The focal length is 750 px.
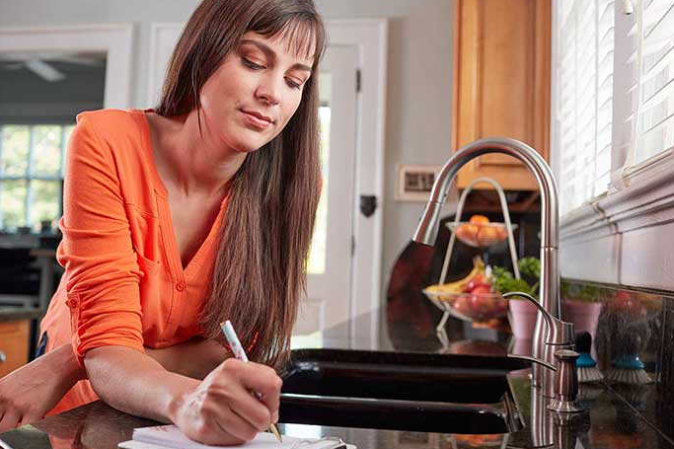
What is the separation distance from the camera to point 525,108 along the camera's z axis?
9.56 ft

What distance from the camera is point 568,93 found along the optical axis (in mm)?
2145

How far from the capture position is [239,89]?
3.44 feet

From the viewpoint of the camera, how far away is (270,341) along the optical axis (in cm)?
124

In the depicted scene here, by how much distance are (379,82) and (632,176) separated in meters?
2.69

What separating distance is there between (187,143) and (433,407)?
55 cm

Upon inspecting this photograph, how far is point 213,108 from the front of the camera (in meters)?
1.08

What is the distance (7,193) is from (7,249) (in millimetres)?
1844

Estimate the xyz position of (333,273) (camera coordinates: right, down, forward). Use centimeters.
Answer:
(-2, 24, 368)

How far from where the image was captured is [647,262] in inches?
38.6

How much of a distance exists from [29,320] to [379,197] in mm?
1657

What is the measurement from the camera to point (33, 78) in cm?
877

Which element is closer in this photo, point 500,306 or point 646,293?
point 646,293

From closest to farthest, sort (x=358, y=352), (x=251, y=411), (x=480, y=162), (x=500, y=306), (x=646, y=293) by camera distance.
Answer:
(x=251, y=411)
(x=646, y=293)
(x=358, y=352)
(x=500, y=306)
(x=480, y=162)

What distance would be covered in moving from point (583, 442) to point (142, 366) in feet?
1.65

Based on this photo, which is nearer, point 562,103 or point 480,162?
point 562,103

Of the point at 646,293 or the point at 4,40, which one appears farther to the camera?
the point at 4,40

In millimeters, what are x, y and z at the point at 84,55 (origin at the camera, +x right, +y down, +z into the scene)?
(-1400, -935, 4151)

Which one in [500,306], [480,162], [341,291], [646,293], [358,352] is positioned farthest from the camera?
[341,291]

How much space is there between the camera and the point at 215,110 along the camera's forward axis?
108cm

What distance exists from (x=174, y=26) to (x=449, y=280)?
2.02 meters

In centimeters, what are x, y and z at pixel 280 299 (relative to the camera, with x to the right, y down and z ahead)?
(-10, 13, 127)

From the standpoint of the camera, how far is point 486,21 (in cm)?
295
